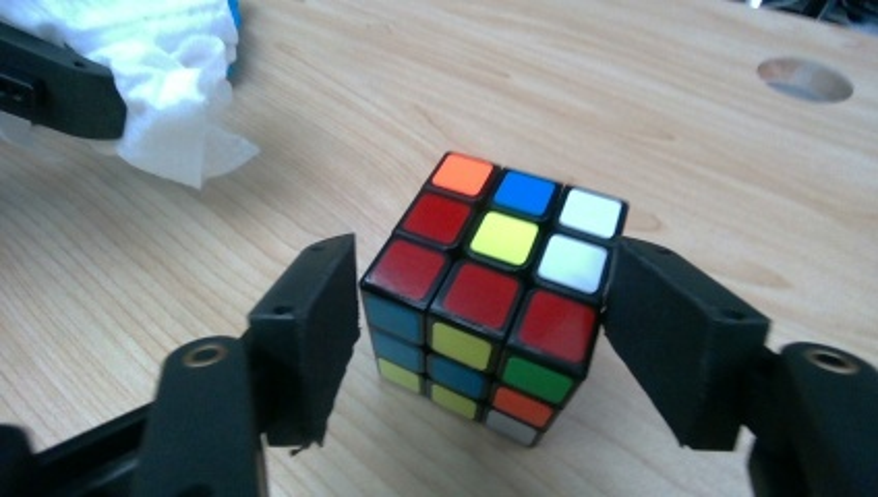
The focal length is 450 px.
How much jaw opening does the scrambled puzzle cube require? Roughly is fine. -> Roughly 48 mm.
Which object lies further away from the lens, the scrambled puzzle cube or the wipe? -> The wipe.
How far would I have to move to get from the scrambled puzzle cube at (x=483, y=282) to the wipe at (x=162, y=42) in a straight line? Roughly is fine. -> Roughly 141 mm.
